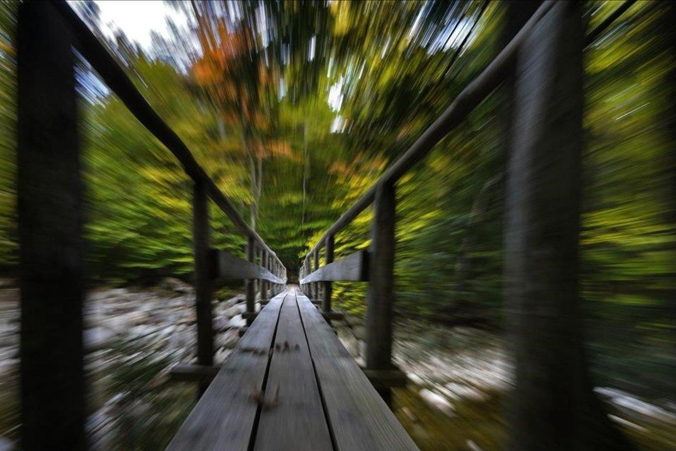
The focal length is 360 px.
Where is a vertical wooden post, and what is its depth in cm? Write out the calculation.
Position in the image: (380, 285)
Edges: (383, 398), (385, 183)
Size in the image = √((385 − 383)² + (398 − 183)²) = 215 px
Real size ≈ 108.0 cm
Depth = focal length × real size / size in the image = 360 × 108.0 / 215 = 180.8 cm
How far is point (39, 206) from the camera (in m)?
0.865
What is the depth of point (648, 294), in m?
1.147
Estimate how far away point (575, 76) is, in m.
0.889
